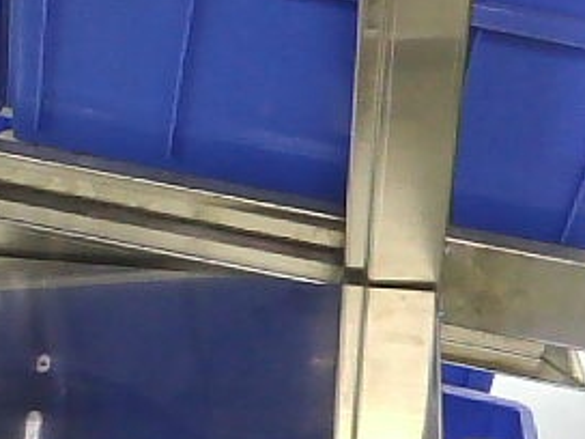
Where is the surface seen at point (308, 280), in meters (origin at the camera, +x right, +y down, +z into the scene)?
(0.010, 0.041, 0.707)

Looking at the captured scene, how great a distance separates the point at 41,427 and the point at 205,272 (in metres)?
0.19

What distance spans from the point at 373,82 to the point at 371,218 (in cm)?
8.9

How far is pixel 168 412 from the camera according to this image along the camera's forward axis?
561 mm

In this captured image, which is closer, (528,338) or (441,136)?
(441,136)

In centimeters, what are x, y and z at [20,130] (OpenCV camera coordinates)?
(-20.3, -6.7, 78.8)

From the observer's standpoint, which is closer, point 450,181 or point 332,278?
point 450,181

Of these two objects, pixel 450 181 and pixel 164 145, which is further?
pixel 164 145

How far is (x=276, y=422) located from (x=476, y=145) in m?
0.29

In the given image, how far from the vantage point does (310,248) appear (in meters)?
0.75

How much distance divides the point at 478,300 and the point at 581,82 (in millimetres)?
162

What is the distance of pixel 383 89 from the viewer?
0.65m

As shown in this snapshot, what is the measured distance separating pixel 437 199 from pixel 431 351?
0.10m

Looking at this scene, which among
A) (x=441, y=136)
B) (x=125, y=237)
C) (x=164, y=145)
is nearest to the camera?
(x=441, y=136)

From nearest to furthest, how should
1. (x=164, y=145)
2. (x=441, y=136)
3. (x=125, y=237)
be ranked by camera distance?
(x=441, y=136), (x=125, y=237), (x=164, y=145)

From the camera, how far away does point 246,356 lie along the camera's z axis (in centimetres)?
61.3

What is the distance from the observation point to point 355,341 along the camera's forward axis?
0.63 meters

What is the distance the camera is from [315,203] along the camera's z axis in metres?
0.75

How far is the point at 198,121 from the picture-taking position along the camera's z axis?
0.77 metres

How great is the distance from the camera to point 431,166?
2.172 feet

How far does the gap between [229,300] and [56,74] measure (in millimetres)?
225

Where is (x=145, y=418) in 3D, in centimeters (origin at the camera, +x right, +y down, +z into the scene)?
(-7.8, 10.5, 55.4)

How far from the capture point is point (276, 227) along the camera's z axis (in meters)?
0.74
